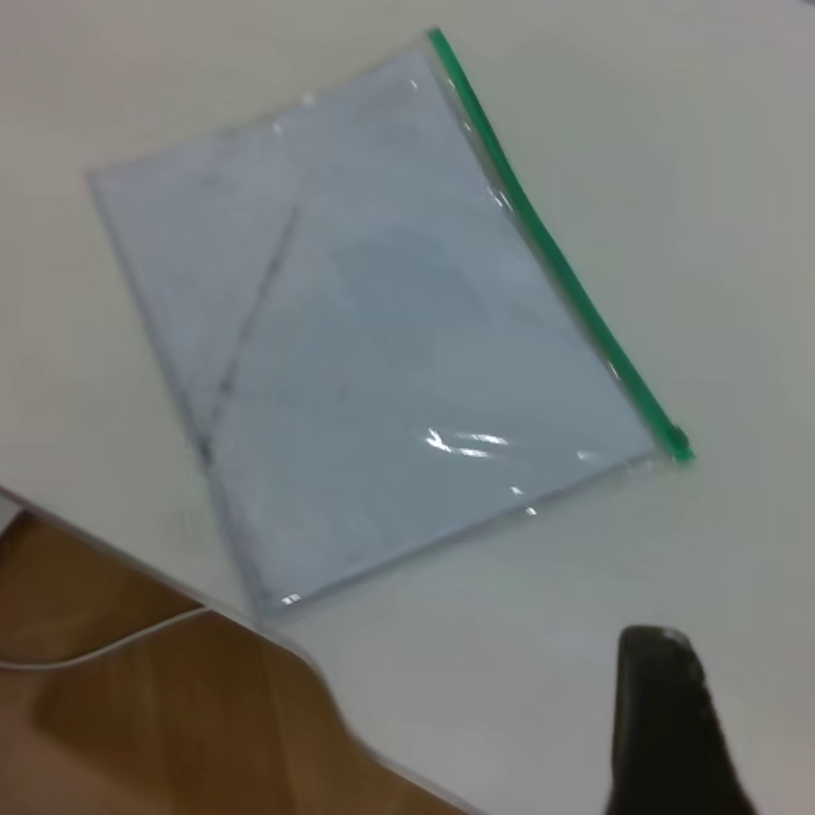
In camera coordinates, the bag has a depth of 577 millimeters.
For the bag, the width is 234 millimeters.
